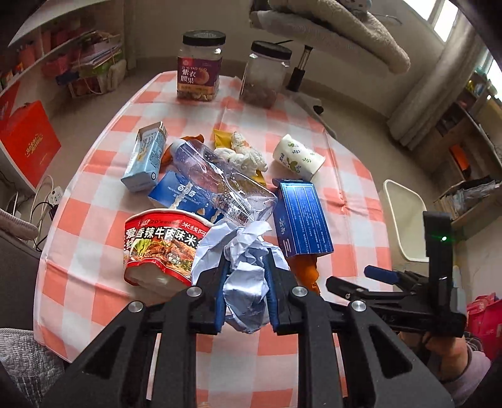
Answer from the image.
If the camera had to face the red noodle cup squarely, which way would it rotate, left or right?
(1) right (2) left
2
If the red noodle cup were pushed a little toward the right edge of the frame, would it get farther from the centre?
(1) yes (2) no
2
